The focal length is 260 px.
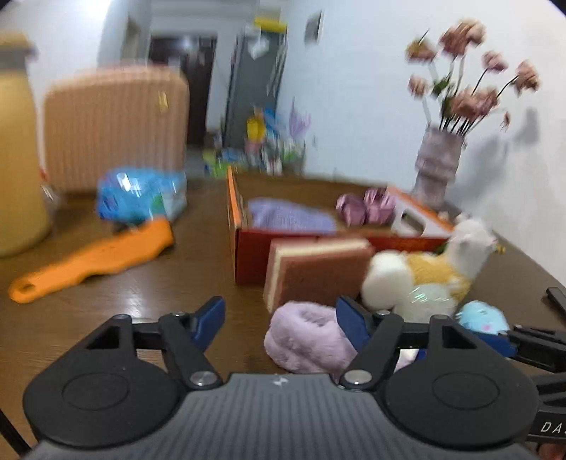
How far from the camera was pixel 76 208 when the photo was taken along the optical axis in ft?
1.197

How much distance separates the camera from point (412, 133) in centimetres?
99.6

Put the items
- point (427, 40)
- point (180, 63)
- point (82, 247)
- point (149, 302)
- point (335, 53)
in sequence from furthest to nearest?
point (180, 63), point (335, 53), point (427, 40), point (82, 247), point (149, 302)

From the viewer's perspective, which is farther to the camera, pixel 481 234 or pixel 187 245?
pixel 187 245

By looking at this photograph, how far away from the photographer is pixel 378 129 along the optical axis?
3.987ft

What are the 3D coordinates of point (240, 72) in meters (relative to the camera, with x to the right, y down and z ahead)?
(-0.453, -1.794, 2.474)

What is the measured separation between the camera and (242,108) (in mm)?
2697

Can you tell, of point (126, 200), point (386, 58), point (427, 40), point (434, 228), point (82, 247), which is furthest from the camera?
point (386, 58)

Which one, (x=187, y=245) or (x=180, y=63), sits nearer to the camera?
(x=187, y=245)

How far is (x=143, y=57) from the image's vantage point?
3.074 m

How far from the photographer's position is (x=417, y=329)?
0.279ft

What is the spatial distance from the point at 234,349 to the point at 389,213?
0.376 metres

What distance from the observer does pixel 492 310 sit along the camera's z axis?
0.225 m

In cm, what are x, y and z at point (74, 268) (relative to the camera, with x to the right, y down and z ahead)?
(-24.1, 3.7, 23.6)

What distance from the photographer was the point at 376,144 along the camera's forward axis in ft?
4.055

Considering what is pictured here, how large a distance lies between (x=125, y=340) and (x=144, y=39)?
4700 millimetres

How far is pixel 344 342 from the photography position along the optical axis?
0.157m

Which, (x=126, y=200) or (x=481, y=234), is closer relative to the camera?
(x=481, y=234)

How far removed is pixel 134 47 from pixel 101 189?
12.915ft

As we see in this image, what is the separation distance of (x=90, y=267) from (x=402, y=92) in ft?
4.293

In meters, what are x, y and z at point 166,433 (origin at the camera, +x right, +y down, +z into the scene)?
(-0.023, 0.040, 0.039)

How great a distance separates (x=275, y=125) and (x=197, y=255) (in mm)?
2296

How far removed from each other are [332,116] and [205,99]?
3.179 metres
